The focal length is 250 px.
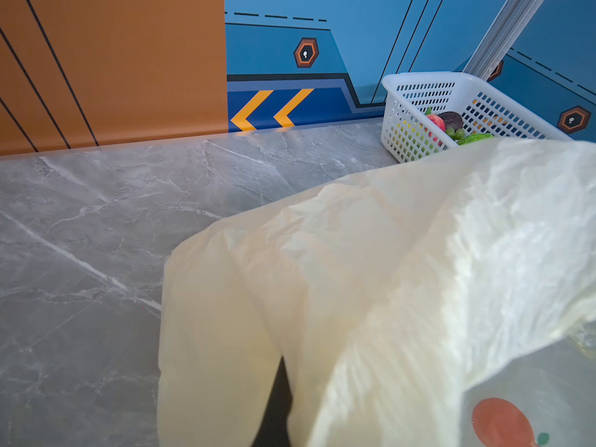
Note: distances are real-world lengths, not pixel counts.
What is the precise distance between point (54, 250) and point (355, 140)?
0.471 metres

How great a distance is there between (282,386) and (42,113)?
462 mm

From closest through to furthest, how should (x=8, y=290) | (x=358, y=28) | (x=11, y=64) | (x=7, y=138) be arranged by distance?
1. (x=8, y=290)
2. (x=11, y=64)
3. (x=7, y=138)
4. (x=358, y=28)

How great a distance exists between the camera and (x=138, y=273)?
0.270 m

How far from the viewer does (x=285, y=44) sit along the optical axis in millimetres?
392

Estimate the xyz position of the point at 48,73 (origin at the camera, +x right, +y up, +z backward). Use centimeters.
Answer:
(-30.6, 17.2, -30.3)

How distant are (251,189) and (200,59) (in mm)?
189

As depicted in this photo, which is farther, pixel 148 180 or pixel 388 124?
pixel 388 124

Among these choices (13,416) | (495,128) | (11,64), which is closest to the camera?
(13,416)

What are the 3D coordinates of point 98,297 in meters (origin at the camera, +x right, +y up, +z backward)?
(-0.199, -0.068, -0.251)

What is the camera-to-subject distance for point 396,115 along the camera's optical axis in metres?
0.431

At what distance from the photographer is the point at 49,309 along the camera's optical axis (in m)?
0.237

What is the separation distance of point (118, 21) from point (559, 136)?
0.678 meters

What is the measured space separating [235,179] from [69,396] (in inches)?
10.73

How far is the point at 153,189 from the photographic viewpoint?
336mm

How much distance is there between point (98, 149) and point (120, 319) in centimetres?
24.5

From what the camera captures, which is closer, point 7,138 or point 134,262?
point 134,262

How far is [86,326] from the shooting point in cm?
23.5

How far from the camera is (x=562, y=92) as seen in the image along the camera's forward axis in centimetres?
49.6

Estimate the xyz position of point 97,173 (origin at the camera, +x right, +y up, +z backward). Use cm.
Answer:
(-26.9, 6.3, -33.4)

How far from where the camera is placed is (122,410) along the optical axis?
20.7cm

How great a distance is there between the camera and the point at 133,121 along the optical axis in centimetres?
38.4
